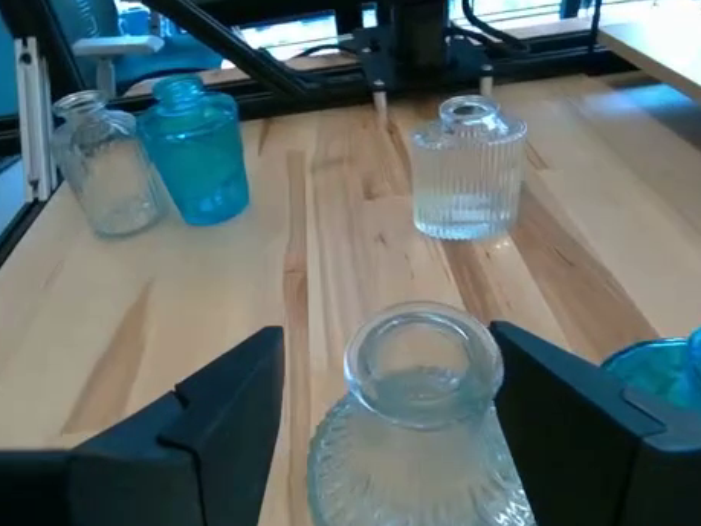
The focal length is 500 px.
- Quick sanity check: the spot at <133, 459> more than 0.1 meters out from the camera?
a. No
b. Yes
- a
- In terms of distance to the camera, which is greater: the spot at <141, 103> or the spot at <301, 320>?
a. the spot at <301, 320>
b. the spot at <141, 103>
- b
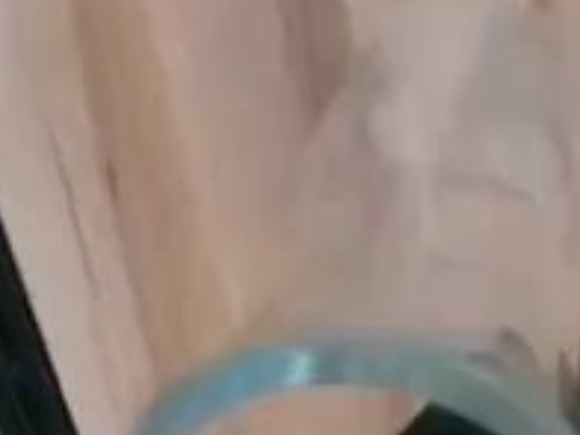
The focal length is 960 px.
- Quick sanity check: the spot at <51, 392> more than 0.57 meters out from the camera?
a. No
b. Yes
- a
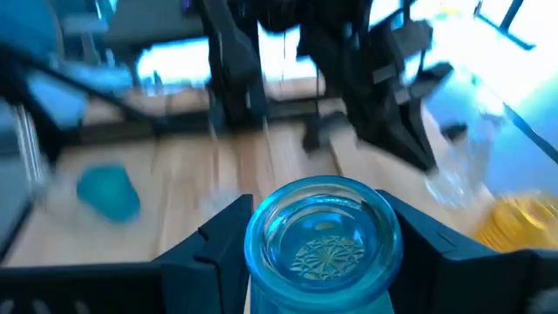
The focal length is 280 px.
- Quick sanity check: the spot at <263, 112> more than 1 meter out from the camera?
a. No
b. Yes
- a
